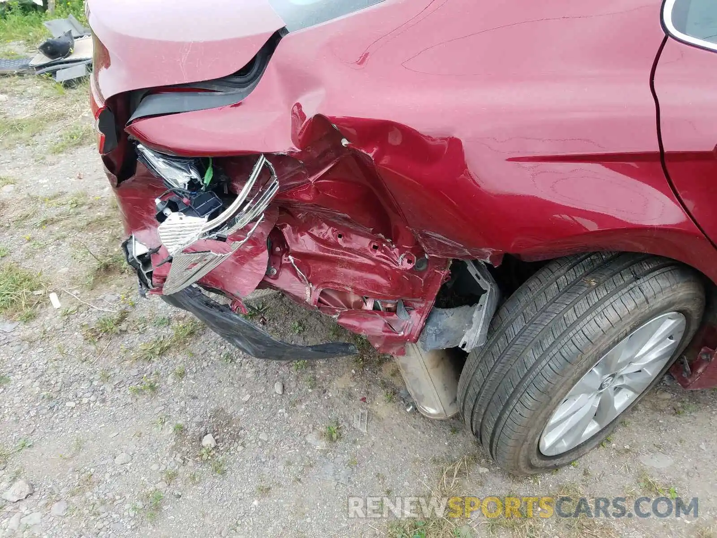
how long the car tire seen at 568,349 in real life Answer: It measures roughly 0.61 metres.
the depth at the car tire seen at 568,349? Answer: Approximately 1.41 metres.
